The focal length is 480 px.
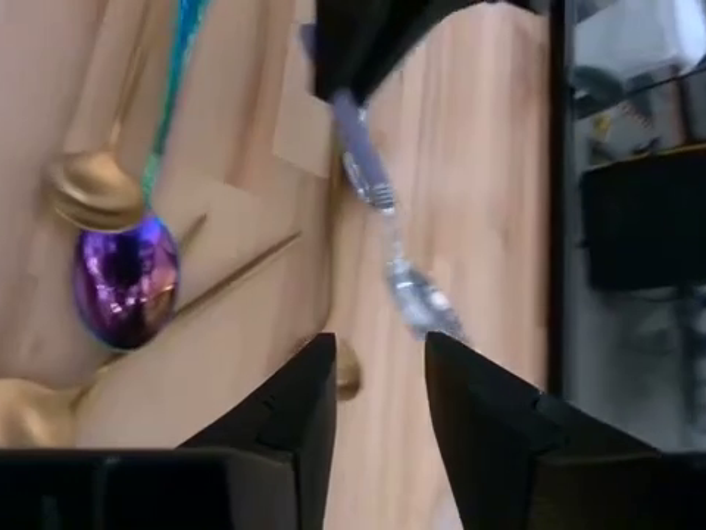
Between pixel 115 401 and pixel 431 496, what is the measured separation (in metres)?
0.208

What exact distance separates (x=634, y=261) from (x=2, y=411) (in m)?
2.429

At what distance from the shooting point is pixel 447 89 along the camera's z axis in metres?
0.375

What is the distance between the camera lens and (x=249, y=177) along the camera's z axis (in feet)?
0.816

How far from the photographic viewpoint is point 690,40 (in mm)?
1795

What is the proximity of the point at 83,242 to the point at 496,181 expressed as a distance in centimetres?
32.2

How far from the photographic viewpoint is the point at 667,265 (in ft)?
6.858

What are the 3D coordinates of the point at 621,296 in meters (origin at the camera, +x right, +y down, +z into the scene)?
(1.382, 0.163, 2.476)

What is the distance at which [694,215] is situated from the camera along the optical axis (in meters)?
1.972

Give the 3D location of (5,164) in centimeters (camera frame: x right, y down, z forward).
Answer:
(-13.3, -3.9, 17.8)

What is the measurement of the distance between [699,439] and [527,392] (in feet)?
9.919

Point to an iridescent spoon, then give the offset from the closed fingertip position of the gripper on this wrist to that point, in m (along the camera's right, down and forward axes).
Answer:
(127, 280), offset (-0.093, -0.014, 0.068)

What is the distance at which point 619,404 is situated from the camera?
229.8 cm

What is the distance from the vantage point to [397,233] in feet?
1.039

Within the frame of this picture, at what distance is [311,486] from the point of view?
68mm

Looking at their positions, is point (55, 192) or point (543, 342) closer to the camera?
point (55, 192)

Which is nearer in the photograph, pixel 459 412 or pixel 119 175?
pixel 459 412

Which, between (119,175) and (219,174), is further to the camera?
(219,174)
